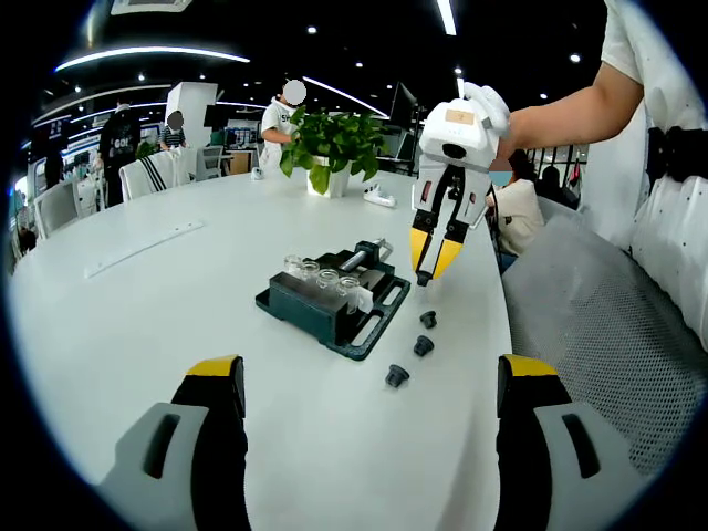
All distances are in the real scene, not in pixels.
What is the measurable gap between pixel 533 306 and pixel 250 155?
4.839 meters

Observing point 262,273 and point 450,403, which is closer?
point 450,403

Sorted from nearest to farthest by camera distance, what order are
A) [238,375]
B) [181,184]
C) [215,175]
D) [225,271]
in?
[238,375], [225,271], [181,184], [215,175]

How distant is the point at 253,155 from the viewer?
12.941ft

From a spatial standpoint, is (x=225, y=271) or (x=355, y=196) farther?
(x=355, y=196)

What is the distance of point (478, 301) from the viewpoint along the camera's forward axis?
0.310 meters

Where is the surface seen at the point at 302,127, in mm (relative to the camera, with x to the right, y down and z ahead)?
(-195, -414, 628)

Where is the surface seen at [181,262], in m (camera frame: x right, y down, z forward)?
(-0.283, 0.004, 0.280)

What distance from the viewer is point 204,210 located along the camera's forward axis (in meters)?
0.500

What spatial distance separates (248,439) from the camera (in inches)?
4.30

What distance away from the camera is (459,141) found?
166 millimetres

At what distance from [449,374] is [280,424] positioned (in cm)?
15.3

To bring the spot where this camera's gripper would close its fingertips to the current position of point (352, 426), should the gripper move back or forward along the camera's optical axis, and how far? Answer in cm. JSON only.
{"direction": "forward", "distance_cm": 2.2}

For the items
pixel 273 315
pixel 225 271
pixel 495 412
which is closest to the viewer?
pixel 495 412

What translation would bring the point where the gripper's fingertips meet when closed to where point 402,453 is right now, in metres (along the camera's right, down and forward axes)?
(0.022, 0.076, 0.005)

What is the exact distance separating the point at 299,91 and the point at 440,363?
1.721 m

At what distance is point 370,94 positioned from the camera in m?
4.473

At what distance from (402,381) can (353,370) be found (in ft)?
0.141

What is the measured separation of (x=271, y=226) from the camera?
1.489 ft

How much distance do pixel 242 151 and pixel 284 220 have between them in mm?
4465

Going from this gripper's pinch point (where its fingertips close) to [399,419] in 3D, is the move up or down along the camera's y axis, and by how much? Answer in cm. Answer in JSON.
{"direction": "down", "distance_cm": 6.3}

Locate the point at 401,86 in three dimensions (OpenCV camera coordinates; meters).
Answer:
(0.282, -1.354, 1.440)

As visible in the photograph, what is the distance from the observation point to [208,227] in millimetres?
408

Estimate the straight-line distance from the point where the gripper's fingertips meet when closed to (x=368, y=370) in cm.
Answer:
8.2

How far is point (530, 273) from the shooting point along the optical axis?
1.025ft

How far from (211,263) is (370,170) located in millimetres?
566

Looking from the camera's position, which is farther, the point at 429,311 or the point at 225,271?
the point at 225,271
